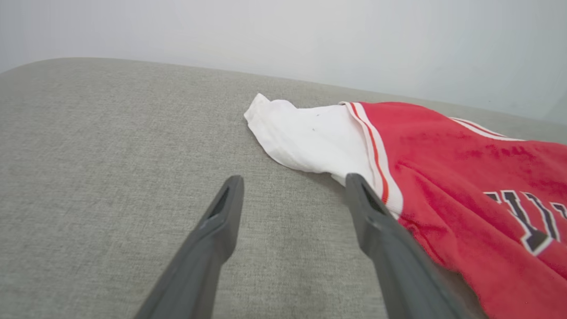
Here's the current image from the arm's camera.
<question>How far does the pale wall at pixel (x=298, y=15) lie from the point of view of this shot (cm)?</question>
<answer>41.3</answer>
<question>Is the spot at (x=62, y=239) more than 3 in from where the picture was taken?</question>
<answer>Yes.</answer>
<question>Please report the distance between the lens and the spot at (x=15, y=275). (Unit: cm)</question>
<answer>14.0</answer>
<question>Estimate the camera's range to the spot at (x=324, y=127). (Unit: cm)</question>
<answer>22.4</answer>
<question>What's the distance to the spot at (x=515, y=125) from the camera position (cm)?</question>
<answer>33.2</answer>
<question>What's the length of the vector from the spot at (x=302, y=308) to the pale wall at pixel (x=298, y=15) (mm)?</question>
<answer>419</answer>
